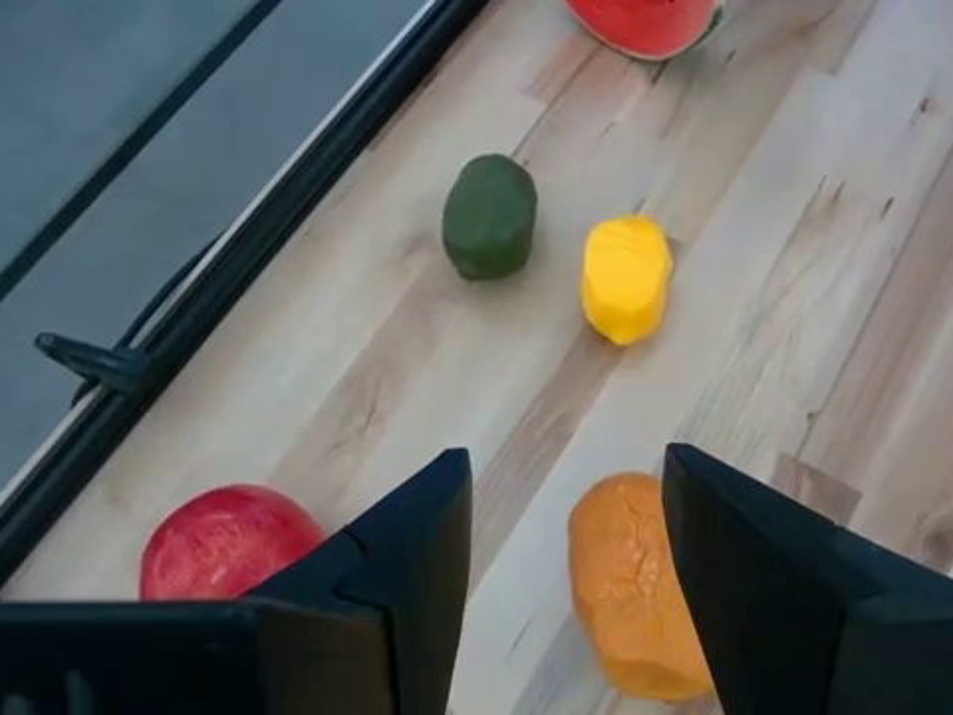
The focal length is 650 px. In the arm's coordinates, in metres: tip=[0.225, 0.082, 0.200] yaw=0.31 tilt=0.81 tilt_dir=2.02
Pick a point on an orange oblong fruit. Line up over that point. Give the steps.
Orange oblong fruit: pixel (626, 588)
Going straight down, the gripper lands at: (592, 589)
Error right in the picture ≈ 0.014 m
Error up in the picture ≈ 0.000 m
Picture right, in the arm's axes = (cos(yaw), sin(yaw)) = (cos(0.31), sin(0.31)) = (0.952, 0.305)
Picture up, in the arm's axes = (-sin(yaw), cos(yaw)) = (-0.305, 0.952)
Move = error right × picture right + error up × picture up = 0.014 × (0.952, 0.305) + 0.000 × (-0.305, 0.952) = (0.013, 0.004) m
Target = tip + move = (0.225, 0.082) + (0.013, 0.004) = (0.238, 0.086) m
Distance to move = √(0.013² + 0.004²) = 0.014 m
Lined up to begin with (within 0.02 m)? 0.014 < 0.02, so yes
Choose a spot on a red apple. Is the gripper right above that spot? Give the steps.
Red apple: pixel (237, 533)
Going straight down, the gripper lands at: (592, 589)
Error right in the picture ≈ -0.148 m
Error up in the picture ≈ 0.023 m
Picture right, in the arm's axes = (cos(yaw), sin(yaw)) = (cos(0.31), sin(0.31)) = (0.952, 0.305)
Picture up, in the arm's axes = (-sin(yaw), cos(yaw)) = (-0.305, 0.952)
Move = error right × picture right + error up × picture up = -0.148 × (0.952, 0.305) + 0.023 × (-0.305, 0.952) = (-0.148, -0.023) m
Target = tip + move = (0.225, 0.082) + (-0.148, -0.023) = (0.077, 0.059) m
Distance to move = √((-0.148)² + (-0.023)²) = 0.150 m
Lined up (within 0.02 m)? 0.150 ≥ 0.02, so no
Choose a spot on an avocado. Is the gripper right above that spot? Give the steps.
Avocado: pixel (489, 211)
Going straight down, the gripper lands at: (592, 589)
Error right in the picture ≈ -0.044 m
Error up in the picture ≈ 0.195 m
Picture right, in the arm's axes = (cos(yaw), sin(yaw)) = (cos(0.31), sin(0.31)) = (0.952, 0.305)
Picture up, in the arm's axes = (-sin(yaw), cos(yaw)) = (-0.305, 0.952)
Move = error right × picture right + error up × picture up = -0.044 × (0.952, 0.305) + 0.195 × (-0.305, 0.952) = (-0.101, 0.172) m
Target = tip + move = (0.225, 0.082) + (-0.101, 0.172) = (0.124, 0.254) m
Distance to move = √((-0.101)² + 0.172²) = 0.199 m
Lined up (within 0.02 m)? 0.199 ≥ 0.02, so no
